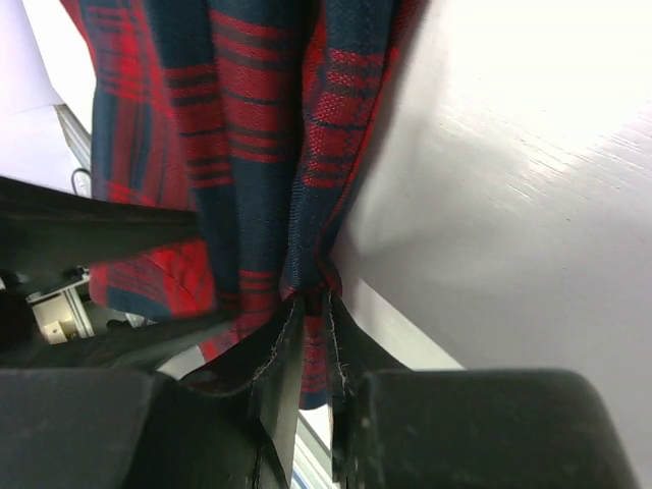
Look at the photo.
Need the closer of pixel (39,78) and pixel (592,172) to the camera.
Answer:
pixel (592,172)
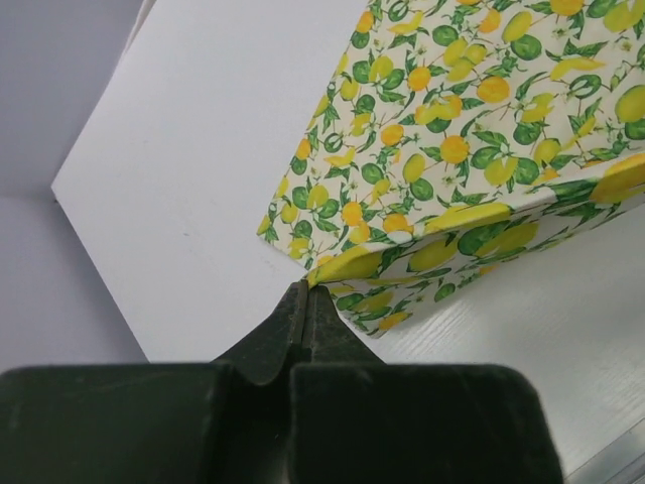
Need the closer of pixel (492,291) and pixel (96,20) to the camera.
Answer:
pixel (492,291)
